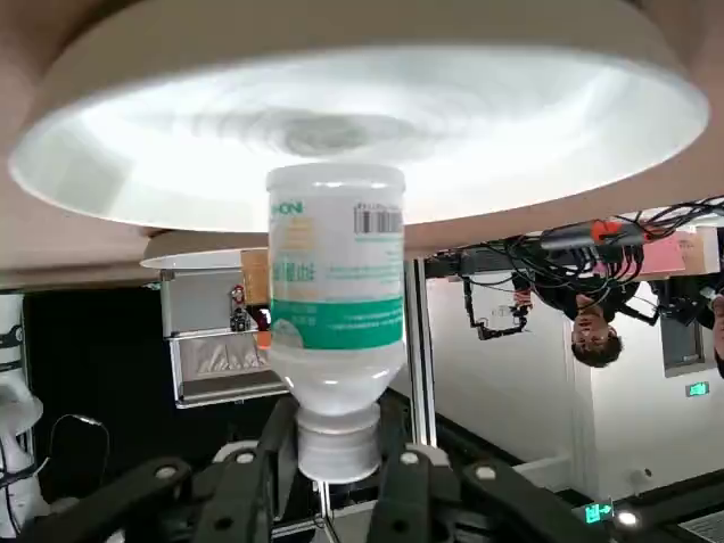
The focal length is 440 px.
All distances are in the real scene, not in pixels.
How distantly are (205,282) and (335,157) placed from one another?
0.64 metres

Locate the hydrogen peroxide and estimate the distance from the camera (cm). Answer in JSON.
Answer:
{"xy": [337, 307], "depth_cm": 12.7}

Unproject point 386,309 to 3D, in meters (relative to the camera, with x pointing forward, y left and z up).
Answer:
(0.132, -0.007, -0.011)

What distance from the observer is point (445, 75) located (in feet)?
0.35

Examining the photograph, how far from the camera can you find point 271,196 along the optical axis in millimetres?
134

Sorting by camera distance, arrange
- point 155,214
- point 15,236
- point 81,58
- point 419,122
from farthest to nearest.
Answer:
point 15,236, point 155,214, point 419,122, point 81,58

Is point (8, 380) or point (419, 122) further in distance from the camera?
point (8, 380)

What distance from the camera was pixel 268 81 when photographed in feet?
0.34

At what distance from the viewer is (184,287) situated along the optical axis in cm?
74.0

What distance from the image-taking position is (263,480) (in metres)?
0.10

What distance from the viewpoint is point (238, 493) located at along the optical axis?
9.0 centimetres

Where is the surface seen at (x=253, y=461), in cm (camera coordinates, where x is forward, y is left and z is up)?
(10.7, 2.7, -4.6)

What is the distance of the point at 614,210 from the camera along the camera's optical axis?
0.43 m

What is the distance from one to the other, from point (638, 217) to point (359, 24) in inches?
23.01

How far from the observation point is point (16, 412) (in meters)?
1.16

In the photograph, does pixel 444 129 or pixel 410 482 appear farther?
pixel 444 129

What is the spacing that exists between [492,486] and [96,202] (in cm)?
14.4

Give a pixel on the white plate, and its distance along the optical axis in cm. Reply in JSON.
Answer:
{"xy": [339, 112], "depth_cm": 12.8}

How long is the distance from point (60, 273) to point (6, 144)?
0.67 metres
